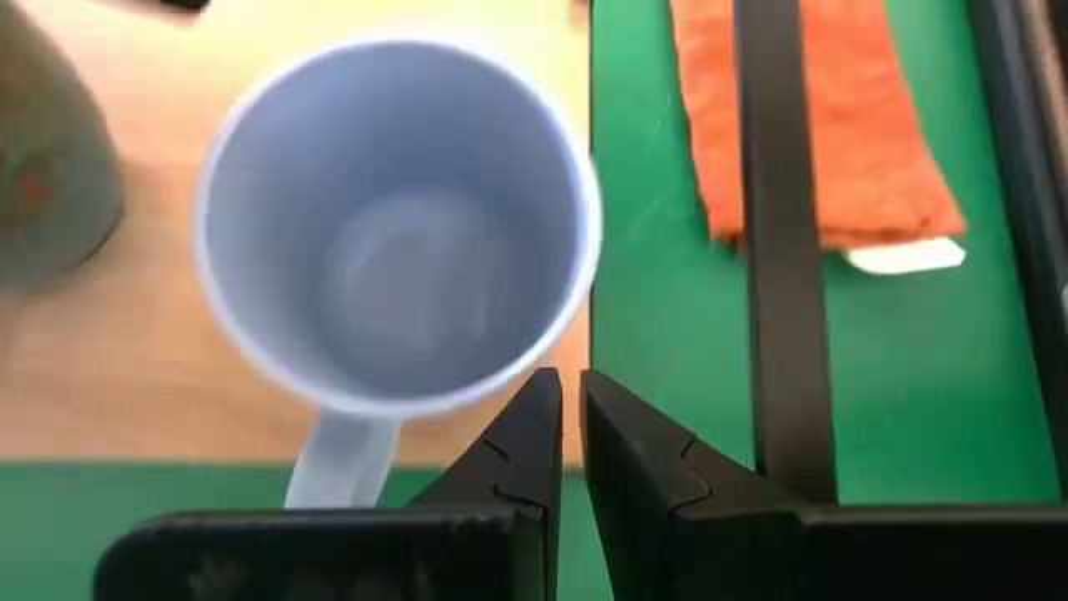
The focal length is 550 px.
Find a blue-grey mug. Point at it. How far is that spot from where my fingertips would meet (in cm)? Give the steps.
Where the fingertips would meet: pixel (586, 393), depth ~ 10.9 cm
Blue-grey mug: pixel (397, 234), depth ~ 16.6 cm
Forward = object depth - fingertip depth = 16.6 - 10.9 = 5.7 cm
Right of the fingertips ~ -5.2 cm
Down from the fingertips ~ -3.9 cm
Total distance = sqrt(forward**2 + right**2 + down**2) = sqrt(5.7**2 + (-5.2)**2 + (-3.9)**2) = 8.6 cm
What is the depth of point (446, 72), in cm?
12.7
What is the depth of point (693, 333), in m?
0.260
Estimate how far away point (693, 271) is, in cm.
26.6
